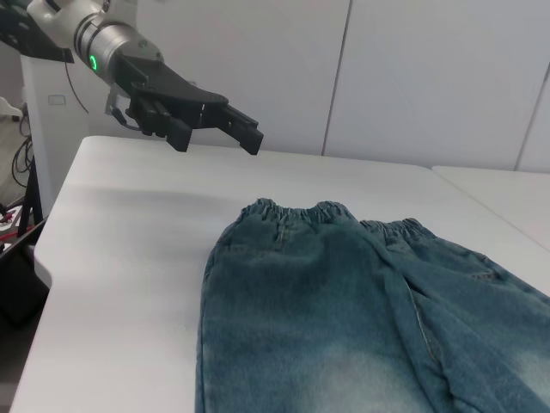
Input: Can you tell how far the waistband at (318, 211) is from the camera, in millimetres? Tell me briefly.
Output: The distance between the lens and the waistband at (318, 211) is 621 millimetres.
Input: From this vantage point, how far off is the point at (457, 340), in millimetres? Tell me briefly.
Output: The point at (457, 340) has a depth from the camera of 411 millimetres.
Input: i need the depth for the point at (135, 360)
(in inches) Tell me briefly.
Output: The point at (135, 360) sits 15.1 inches from the camera.
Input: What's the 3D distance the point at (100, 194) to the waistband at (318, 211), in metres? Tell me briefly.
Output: The straight-line distance between the point at (100, 194) and the waistband at (318, 211) is 0.267 metres.
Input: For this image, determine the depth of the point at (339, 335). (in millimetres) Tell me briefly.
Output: Relative to the camera, the point at (339, 335) sits at a depth of 421 millimetres.
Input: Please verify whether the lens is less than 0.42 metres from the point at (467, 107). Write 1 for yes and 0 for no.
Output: 0
